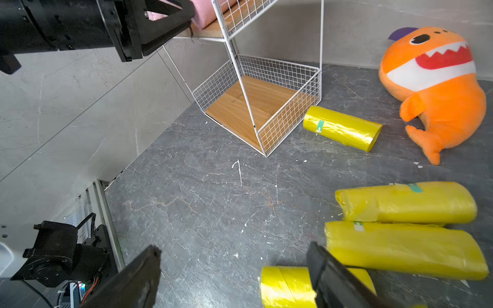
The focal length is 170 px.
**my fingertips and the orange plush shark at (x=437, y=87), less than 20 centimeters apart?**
no

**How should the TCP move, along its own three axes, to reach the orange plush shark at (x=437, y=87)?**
right by 31.5 centimeters; up by 5.4 centimeters; forward by 22.9 centimeters

